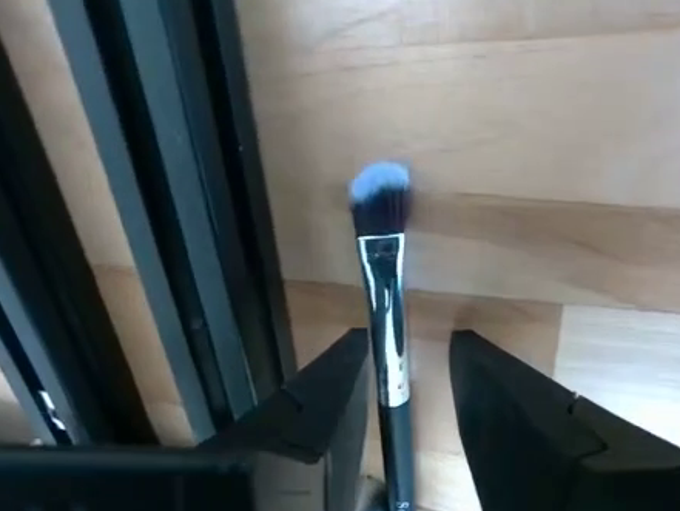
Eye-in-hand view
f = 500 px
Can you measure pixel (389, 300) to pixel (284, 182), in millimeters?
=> around 31 mm
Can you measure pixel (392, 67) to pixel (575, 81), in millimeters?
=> around 28 mm
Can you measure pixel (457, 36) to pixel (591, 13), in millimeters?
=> around 18 mm
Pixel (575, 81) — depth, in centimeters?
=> around 7.2 cm
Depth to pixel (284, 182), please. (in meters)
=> around 0.096 m
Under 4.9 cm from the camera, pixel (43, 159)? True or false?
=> false
